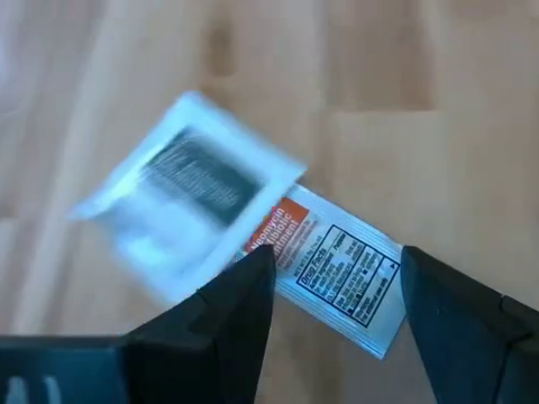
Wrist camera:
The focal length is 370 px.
Q1. sideways and vertical correction to aim the gripper at the orange label?
A1. 0.019 m left; 0.012 m up

Q2. How far must you still advance to be level with the orange label?
A2. 0.007 m

Q3. Please say if the white packet at [184, 200] is on the left or right of the tool.
A3. Left

Q4. Project the fingertip-to-white packet at [184, 200] vector onto the approach axis: how long is it?
A4. 0.012 m

